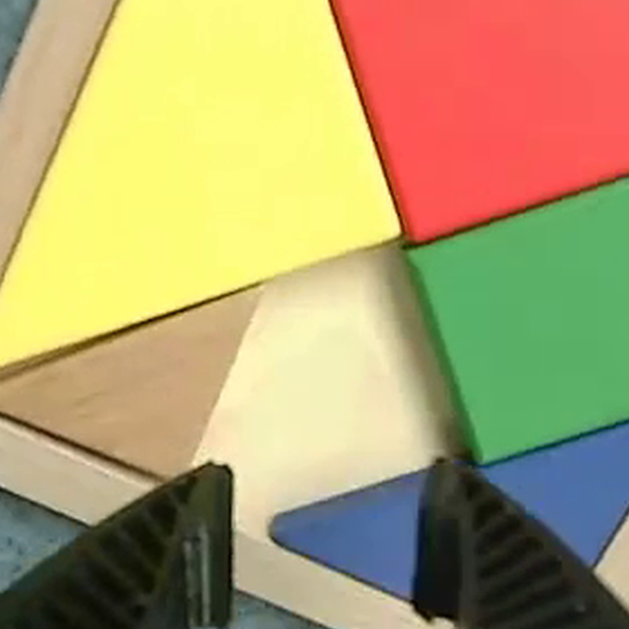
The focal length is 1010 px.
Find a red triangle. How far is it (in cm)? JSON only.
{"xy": [535, 66], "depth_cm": 13.6}
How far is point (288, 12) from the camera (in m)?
0.135
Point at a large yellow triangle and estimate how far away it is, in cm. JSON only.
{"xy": [216, 169], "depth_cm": 14.1}
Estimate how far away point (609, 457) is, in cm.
15.2
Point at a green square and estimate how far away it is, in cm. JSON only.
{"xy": [551, 304], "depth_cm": 14.4}
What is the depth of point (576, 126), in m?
0.138
